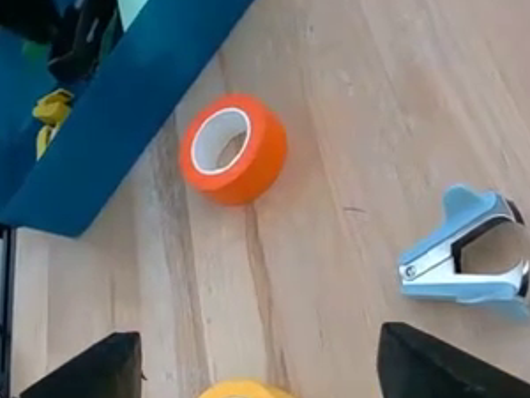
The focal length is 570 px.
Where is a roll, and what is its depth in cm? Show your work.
Position in the image: (234, 181)
Endpoints: (196, 188), (271, 113)
Apparent size = sqrt((271 - 196)^2 + (188 - 113)^2) = 106 px
Actual size: about 6.0 cm
Depth = focal length * actual size / apparent size = 570 * 6.0 / 106 = 32.3 cm
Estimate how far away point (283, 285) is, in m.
0.30
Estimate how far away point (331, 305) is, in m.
0.28
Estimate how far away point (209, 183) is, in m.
0.33
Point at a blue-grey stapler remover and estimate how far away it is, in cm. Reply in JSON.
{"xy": [435, 280], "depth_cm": 23.7}
